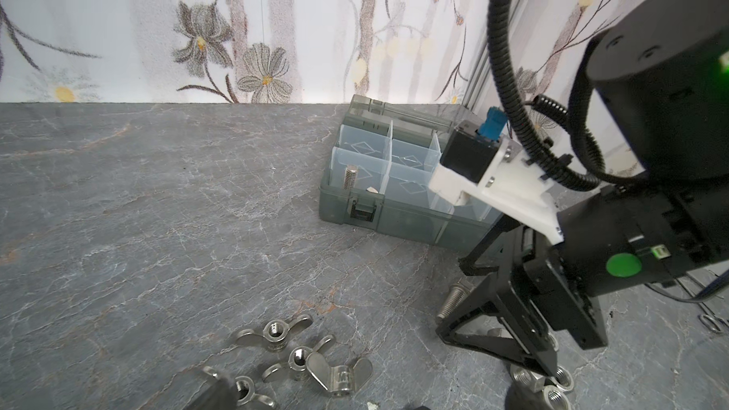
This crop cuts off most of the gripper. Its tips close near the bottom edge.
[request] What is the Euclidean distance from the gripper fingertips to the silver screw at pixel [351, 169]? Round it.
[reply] 10in
